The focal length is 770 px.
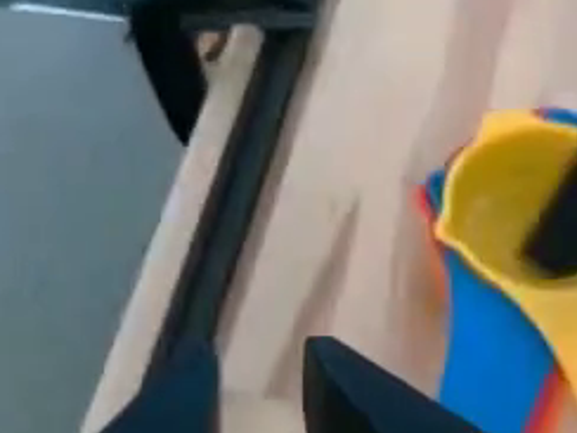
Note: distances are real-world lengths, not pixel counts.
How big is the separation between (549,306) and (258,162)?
0.503 feet

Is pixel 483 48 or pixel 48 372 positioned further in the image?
pixel 48 372

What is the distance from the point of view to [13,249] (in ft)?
4.318

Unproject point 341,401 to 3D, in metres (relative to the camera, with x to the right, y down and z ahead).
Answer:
(0.006, 0.020, 0.085)

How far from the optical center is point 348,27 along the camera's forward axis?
0.430 metres

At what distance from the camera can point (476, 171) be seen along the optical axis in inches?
12.57

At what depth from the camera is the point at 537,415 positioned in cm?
30.8

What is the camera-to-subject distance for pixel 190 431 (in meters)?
0.074

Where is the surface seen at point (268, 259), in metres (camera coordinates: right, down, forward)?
(-0.011, 0.021, 0.374)

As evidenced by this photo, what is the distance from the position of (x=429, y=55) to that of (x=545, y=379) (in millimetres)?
183

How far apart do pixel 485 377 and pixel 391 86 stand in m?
0.167

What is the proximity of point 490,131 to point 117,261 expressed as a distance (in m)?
1.036

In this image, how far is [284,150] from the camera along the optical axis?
40.0 cm

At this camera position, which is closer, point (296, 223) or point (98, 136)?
point (296, 223)

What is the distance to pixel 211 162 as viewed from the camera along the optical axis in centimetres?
38.1

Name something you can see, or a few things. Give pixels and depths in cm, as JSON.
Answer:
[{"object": "yellow measuring cup", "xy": [493, 197], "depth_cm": 32.5}]

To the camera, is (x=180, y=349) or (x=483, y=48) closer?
(x=180, y=349)

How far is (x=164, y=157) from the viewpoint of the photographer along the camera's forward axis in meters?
1.356
